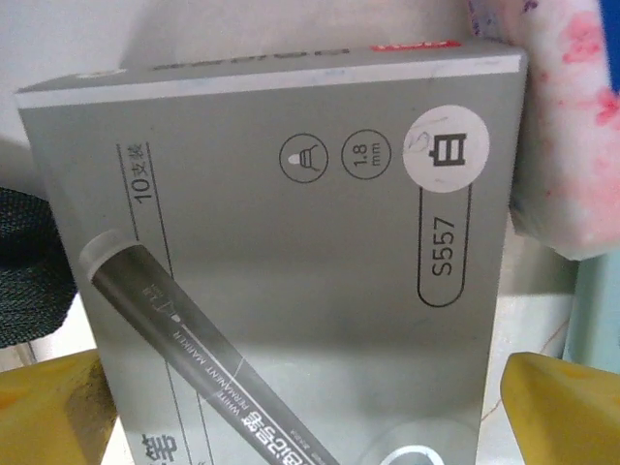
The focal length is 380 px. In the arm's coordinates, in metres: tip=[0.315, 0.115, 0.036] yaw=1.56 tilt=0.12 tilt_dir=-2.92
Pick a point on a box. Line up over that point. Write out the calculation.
Box: at (317, 193)
Spot straight below the gripper: (313, 368)
Offset right in the picture ~ 0.000 m
Offset up in the picture ~ 0.048 m
Picture right, in the arm's axes = (cos(yaw), sin(yaw)) = (cos(1.56), sin(1.56)) = (0.011, 1.000)
Picture up, in the arm's axes = (-sin(yaw), cos(yaw)) = (-1.000, 0.011)
Move = offset right * picture right + offset up * picture up = 0.000 * (0.011, 1.000) + 0.048 * (-1.000, 0.011) = (-0.048, 0.001) m
Goal = tip + move = (0.315, 0.115) + (-0.048, 0.001) = (0.267, 0.116) m
Distance to move = sqrt((-0.048)**2 + 0.001**2) = 0.048 m
Lined up before the move (within 0.02 m)? 0.048 >= 0.02, so no
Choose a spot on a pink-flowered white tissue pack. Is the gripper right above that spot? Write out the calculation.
Pink-flowered white tissue pack: at (565, 203)
Spot straight below the gripper: (313, 368)
Offset right in the picture ~ 0.043 m
Offset up in the picture ~ 0.046 m
Picture right, in the arm's axes = (cos(yaw), sin(yaw)) = (cos(1.56), sin(1.56)) = (0.011, 1.000)
Picture up, in the arm's axes = (-sin(yaw), cos(yaw)) = (-1.000, 0.011)
Move = offset right * picture right + offset up * picture up = 0.043 * (0.011, 1.000) + 0.046 * (-1.000, 0.011) = (-0.046, 0.044) m
Goal = tip + move = (0.315, 0.115) + (-0.046, 0.044) = (0.269, 0.159) m
Distance to move = sqrt((-0.046)**2 + 0.044**2) = 0.064 m
Lined up (within 0.02 m)? 0.064 >= 0.02, so no
